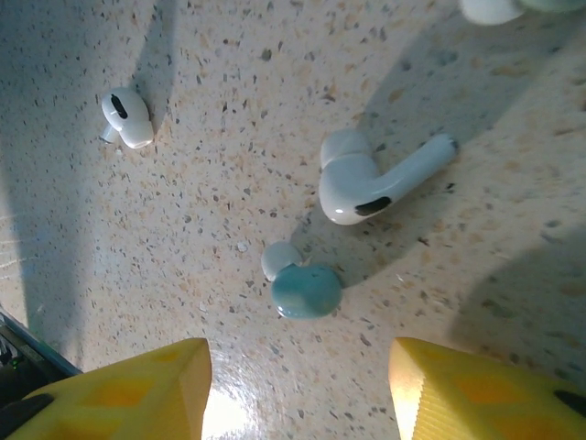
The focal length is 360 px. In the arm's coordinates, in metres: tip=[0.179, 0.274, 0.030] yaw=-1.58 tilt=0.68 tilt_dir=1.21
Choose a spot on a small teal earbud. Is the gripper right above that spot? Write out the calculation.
Small teal earbud: pixel (306, 292)
Where the gripper would land: (339, 325)
Offset right in the picture ≈ -0.003 m
Offset up in the picture ≈ 0.015 m
Picture right, in the arm's axes = (cos(yaw), sin(yaw)) = (cos(-1.58), sin(-1.58)) = (-0.009, -1.000)
Picture up, in the arm's axes = (-sin(yaw), cos(yaw)) = (1.000, -0.009)
Move = offset right × picture right + offset up × picture up = -0.003 × (-0.009, -1.000) + 0.015 × (1.000, -0.009) = (0.015, 0.003) m
Target = tip + move = (0.179, 0.274) + (0.015, 0.003) = (0.194, 0.277) m
Length of the move = √(0.015² + 0.003²) = 0.015 m
Lined up (within 0.02 m)? 0.015 < 0.02, so yes
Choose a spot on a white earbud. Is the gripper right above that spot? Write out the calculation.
White earbud: pixel (124, 110)
Where the gripper would land: (339, 325)
Offset right in the picture ≈ -0.085 m
Offset up in the picture ≈ 0.066 m
Picture right, in the arm's axes = (cos(yaw), sin(yaw)) = (cos(-1.58), sin(-1.58)) = (-0.009, -1.000)
Picture up, in the arm's axes = (-sin(yaw), cos(yaw)) = (1.000, -0.009)
Move = offset right × picture right + offset up × picture up = -0.085 × (-0.009, -1.000) + 0.066 × (1.000, -0.009) = (0.067, 0.084) m
Target = tip + move = (0.179, 0.274) + (0.067, 0.084) = (0.246, 0.358) m
Length of the move = √(0.067² + 0.084²) = 0.107 m
Lined up (within 0.02 m)? 0.107 ≥ 0.02, so no
